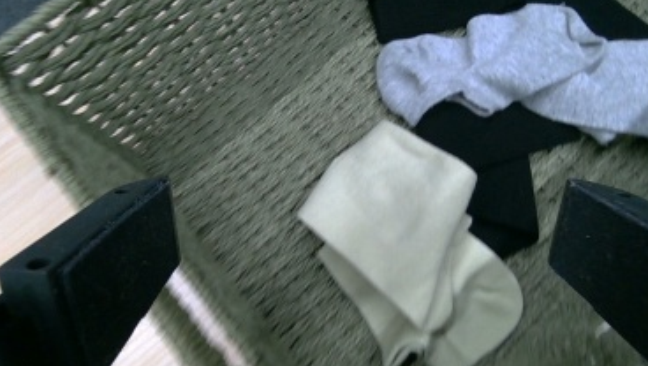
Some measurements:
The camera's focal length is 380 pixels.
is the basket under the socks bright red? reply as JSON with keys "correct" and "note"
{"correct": false, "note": "the basket is a greyish green, not bright red"}
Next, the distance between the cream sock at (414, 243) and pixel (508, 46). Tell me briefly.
14.9 cm or so.
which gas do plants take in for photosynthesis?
Carbon dioxide
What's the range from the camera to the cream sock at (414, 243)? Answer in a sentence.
It's about 20.4 cm away.
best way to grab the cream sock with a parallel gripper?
Pinch a fold and lift gently
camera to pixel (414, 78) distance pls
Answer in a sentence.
That's 24.5 cm.
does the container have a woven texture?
Yes, its sides and base are woven.
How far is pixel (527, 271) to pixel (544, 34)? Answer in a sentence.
They're about 15.1 cm apart.
